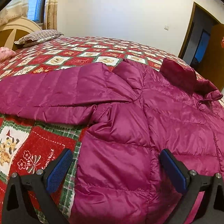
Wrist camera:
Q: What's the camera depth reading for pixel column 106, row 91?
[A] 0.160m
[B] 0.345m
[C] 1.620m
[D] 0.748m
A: A
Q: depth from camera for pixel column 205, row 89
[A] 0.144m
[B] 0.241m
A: B
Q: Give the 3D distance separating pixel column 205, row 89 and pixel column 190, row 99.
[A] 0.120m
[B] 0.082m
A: A
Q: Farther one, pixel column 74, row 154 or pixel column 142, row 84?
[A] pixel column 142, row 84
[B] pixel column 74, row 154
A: A
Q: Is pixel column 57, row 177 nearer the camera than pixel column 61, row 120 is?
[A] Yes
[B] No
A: A
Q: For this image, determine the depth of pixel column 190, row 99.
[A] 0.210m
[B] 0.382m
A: A
